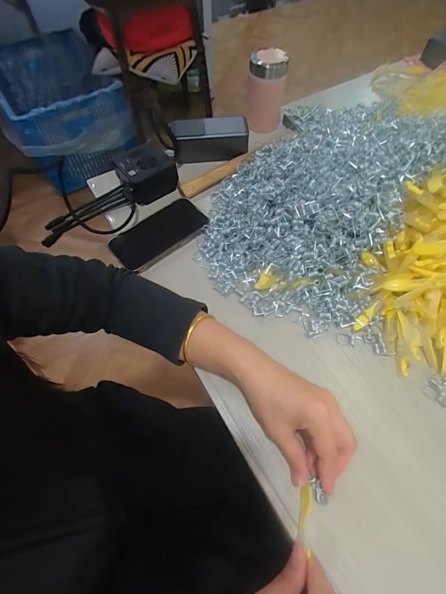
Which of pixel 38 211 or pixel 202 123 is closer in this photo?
pixel 202 123

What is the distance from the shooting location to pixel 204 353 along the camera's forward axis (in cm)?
33.2

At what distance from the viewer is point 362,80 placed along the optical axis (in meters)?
0.69

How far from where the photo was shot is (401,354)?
369 mm

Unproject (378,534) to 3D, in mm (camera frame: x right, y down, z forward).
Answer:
(153, 233, 301)

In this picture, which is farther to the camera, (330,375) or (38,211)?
(38,211)

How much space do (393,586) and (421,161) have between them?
0.48m

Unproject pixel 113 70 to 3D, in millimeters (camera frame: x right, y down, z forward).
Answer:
(-435, -899, 1219)

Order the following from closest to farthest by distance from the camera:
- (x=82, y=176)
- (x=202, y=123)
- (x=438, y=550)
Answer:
(x=438, y=550)
(x=202, y=123)
(x=82, y=176)

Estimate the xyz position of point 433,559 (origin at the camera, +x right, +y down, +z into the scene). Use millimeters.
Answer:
(200, 250, 292)

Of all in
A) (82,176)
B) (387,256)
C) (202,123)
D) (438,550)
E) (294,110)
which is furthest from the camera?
(82,176)

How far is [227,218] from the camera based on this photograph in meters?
0.46

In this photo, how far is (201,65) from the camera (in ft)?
4.91

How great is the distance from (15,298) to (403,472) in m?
0.42

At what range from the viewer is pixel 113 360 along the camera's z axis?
1.19m

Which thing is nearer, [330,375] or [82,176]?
[330,375]

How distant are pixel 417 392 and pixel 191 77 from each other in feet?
6.81

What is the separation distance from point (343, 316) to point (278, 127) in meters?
0.45

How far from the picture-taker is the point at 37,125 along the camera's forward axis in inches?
48.04

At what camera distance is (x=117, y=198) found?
1.590 ft

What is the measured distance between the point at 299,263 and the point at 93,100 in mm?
1246

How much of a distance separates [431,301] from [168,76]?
1.30 meters

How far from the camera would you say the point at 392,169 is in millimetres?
404
